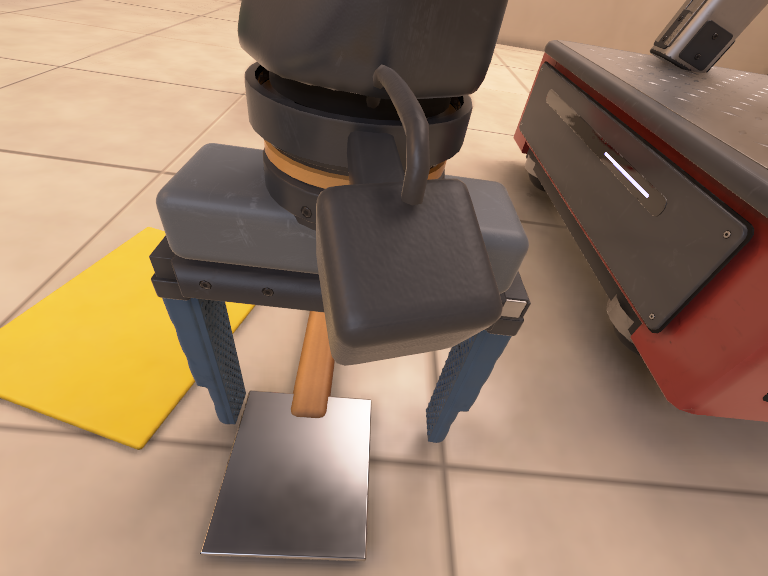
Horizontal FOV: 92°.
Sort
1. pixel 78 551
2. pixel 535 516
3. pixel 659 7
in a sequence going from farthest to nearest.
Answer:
pixel 659 7, pixel 535 516, pixel 78 551

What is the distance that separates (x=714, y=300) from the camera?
0.248 metres

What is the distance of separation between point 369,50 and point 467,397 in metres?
0.184

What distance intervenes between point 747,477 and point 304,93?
0.404m

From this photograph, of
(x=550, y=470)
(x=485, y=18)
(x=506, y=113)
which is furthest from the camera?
(x=506, y=113)

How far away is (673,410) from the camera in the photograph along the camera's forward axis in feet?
1.059

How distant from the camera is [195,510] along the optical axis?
22.2 cm

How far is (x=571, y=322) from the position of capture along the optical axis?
0.387 metres

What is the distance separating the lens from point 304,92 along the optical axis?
9.6cm

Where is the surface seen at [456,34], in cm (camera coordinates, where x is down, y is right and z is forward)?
(-5.6, 1.6, 8.3)

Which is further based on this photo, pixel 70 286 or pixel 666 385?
pixel 70 286

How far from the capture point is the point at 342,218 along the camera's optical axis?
51 millimetres

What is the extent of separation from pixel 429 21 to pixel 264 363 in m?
0.275

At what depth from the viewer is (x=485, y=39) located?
0.088 metres

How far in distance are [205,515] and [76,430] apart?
0.108m

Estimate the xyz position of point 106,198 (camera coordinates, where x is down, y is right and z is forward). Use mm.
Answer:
(-104, -324, 436)

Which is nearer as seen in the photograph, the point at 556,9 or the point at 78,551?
the point at 78,551

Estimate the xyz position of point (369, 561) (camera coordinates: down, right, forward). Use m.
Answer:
(0.158, -0.008, 0.215)

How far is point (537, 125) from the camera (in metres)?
0.529

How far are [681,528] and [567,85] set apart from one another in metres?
0.459

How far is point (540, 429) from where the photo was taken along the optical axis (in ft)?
0.959

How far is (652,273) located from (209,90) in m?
0.811

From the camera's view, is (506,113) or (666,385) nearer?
(666,385)
